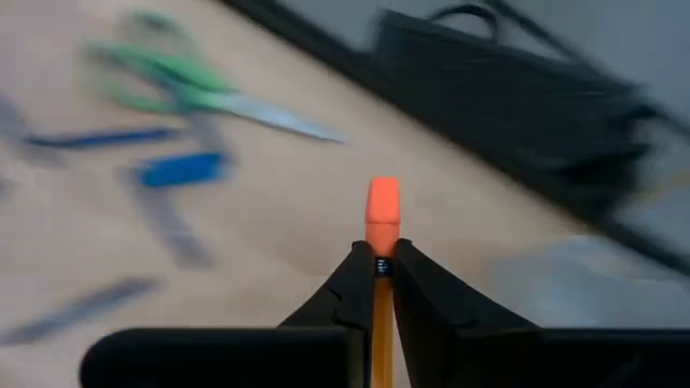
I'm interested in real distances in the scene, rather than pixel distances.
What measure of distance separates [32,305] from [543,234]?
0.401m

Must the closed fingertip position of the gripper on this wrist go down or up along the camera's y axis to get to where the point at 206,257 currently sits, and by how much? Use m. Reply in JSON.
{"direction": "down", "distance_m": 0.027}

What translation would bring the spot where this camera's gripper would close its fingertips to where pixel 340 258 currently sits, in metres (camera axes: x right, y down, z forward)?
(-0.016, 0.031, 0.169)

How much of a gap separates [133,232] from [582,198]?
373 mm

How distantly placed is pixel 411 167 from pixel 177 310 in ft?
0.703

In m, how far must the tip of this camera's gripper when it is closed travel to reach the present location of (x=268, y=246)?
0.175

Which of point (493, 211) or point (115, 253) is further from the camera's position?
point (493, 211)

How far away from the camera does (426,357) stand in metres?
0.072

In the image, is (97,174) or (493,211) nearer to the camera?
(97,174)

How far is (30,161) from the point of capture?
0.792 ft

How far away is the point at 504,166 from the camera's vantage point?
0.312m

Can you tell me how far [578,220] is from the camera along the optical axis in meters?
0.324

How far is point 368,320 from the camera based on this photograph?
0.201ft

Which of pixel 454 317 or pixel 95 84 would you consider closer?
pixel 454 317

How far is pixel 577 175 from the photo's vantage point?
12.87 inches

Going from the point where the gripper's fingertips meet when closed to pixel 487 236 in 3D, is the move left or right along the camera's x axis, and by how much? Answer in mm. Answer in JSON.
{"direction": "right", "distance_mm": 113}

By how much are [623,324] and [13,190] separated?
502 millimetres

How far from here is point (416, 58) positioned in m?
0.326

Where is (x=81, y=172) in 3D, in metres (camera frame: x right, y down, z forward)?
(-0.191, -0.016, 0.247)

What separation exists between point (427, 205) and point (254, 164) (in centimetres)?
14.8

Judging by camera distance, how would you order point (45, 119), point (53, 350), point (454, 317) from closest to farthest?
point (454, 317) → point (53, 350) → point (45, 119)

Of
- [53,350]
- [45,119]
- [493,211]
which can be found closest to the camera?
[53,350]

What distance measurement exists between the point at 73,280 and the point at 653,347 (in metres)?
0.300

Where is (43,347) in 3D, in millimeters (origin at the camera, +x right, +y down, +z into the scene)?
(-199, 100, 226)

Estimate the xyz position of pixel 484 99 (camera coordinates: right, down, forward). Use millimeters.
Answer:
(132, -92, 333)

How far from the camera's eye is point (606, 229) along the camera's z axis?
32.2 cm

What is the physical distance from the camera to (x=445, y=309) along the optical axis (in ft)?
0.209
